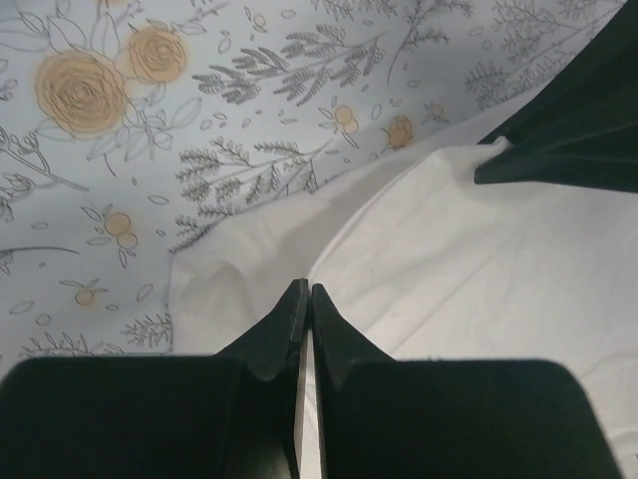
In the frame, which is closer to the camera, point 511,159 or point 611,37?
point 611,37

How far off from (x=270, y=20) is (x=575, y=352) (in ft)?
1.112

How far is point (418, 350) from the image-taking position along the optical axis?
0.879 ft

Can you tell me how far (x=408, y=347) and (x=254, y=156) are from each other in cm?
16.1

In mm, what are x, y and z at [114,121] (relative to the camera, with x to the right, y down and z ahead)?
(-99, -61, 194)

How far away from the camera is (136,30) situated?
0.190m

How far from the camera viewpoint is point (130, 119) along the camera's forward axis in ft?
0.643

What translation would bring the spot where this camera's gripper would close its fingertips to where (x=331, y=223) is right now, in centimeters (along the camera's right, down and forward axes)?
(1.3, -3.0, 7.9)

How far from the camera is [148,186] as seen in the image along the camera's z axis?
0.204 m

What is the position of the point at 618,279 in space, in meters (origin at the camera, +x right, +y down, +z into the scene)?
(0.256, 0.031, 0.322)

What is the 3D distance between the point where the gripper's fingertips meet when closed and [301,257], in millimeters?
77

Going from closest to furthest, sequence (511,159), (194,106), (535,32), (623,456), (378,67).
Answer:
1. (511,159)
2. (194,106)
3. (378,67)
4. (535,32)
5. (623,456)

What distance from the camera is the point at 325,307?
112 mm

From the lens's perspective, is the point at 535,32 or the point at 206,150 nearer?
the point at 206,150

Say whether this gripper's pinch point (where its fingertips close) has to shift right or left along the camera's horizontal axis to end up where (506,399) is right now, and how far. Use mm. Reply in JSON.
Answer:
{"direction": "right", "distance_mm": 17}

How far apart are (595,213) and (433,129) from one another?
16.1 cm

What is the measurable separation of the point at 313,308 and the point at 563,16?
0.285m

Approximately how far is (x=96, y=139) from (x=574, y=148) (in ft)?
0.734

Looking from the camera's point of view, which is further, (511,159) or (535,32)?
(535,32)

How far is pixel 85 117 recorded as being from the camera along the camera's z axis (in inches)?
7.48

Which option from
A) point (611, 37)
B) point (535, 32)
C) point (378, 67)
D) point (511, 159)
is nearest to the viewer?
point (611, 37)

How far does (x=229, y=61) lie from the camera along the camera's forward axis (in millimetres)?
205

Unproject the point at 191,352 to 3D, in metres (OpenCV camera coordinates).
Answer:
(-0.068, 0.062, 0.222)

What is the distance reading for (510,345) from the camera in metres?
0.296

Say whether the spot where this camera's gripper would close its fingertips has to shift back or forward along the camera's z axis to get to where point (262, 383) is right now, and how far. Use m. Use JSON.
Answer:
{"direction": "back", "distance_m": 0.107}

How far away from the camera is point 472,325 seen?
281 mm

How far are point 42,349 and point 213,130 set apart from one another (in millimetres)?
146
